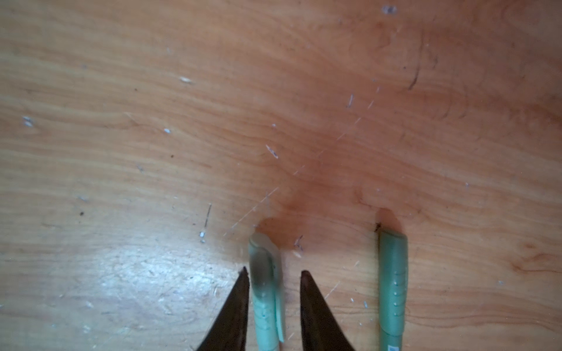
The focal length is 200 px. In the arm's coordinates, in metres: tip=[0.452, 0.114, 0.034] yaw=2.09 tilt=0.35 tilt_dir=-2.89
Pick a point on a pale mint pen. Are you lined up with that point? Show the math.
Pale mint pen: pixel (264, 273)
Going straight down, the gripper lands at: (271, 276)
Error right in the picture: about -0.003 m
Error up in the picture: about 0.001 m
Picture right, in the arm's axes = (cos(yaw), sin(yaw)) = (cos(2.09), sin(2.09)) = (-0.496, 0.868)
Picture up, in the arm's axes = (-sin(yaw), cos(yaw)) = (-0.868, -0.496)
Move = error right * picture right + error up * picture up = -0.003 * (-0.496, 0.868) + 0.001 * (-0.868, -0.496) = (0.001, -0.003) m
Goal = tip + move = (0.452, 0.114) + (0.001, -0.003) = (0.453, 0.111) m
Distance to move = sqrt(0.001^2 + (-0.003)^2) = 0.003 m
Lined up (within 0.02 m)? 0.003 < 0.02, so yes
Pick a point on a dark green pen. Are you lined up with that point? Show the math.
Dark green pen: pixel (392, 273)
Going straight down, the gripper lands at: (271, 276)
Error right in the picture: about 0.068 m
Error up in the picture: about -0.006 m
Picture right, in the arm's axes = (cos(yaw), sin(yaw)) = (cos(2.09), sin(2.09)) = (-0.496, 0.868)
Picture up, in the arm's axes = (-sin(yaw), cos(yaw)) = (-0.868, -0.496)
Move = error right * picture right + error up * picture up = 0.068 * (-0.496, 0.868) + (-0.006) * (-0.868, -0.496) = (-0.029, 0.062) m
Goal = tip + move = (0.452, 0.114) + (-0.029, 0.062) = (0.423, 0.176) m
Distance to move = sqrt((-0.029)^2 + 0.062^2) = 0.068 m
Lined up (within 0.02 m)? 0.068 >= 0.02, so no
